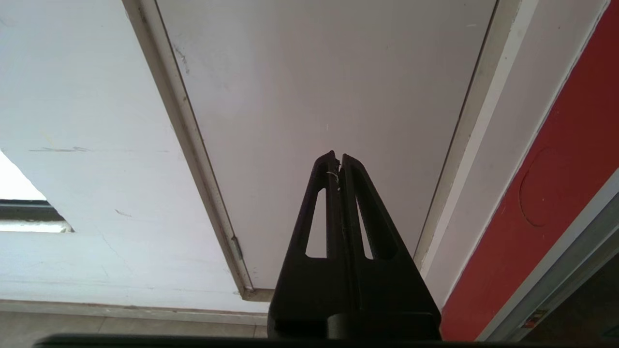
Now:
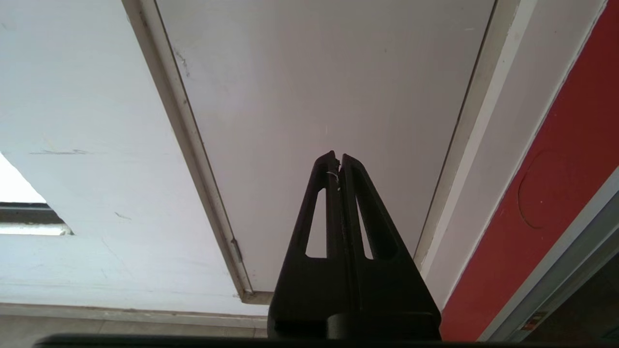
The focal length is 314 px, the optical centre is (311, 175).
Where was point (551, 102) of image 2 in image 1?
[553, 99]
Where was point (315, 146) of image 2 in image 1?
[316, 146]
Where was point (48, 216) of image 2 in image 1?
[49, 214]
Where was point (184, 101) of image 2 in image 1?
[184, 98]
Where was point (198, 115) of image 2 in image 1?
[197, 112]
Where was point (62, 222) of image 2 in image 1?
[62, 219]
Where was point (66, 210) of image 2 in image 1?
[67, 208]
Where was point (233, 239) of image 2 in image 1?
[233, 237]
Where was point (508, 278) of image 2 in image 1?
[508, 276]
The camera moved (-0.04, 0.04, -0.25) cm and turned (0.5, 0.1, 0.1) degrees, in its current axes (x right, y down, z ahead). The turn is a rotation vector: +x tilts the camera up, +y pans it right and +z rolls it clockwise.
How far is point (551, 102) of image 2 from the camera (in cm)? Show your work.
Same point in image 1: (553, 99)
Lens distortion: small
With the camera's turn undone = (553, 99) rotated by (-0.5, -0.1, -0.1) degrees = (551, 102)
Parallax in x = 551 − 551 = 0 px, too small to triangulate
Depth by eye ≈ 50.0 cm
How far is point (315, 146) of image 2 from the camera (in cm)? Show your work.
Same point in image 1: (316, 146)
Lens distortion: small
With the camera's turn undone = (316, 146) rotated by (-0.5, -0.1, -0.1) degrees = (315, 149)
Parallax in y = 149 − 146 = 3 px, too small to triangulate
Depth by eye ≈ 63.5 cm
